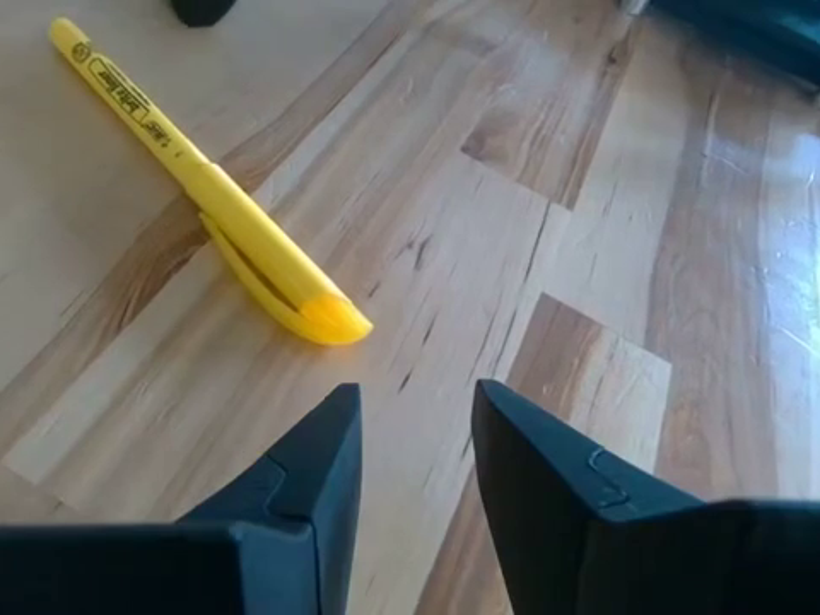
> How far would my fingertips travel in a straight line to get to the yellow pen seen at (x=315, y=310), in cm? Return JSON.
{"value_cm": 3.7}
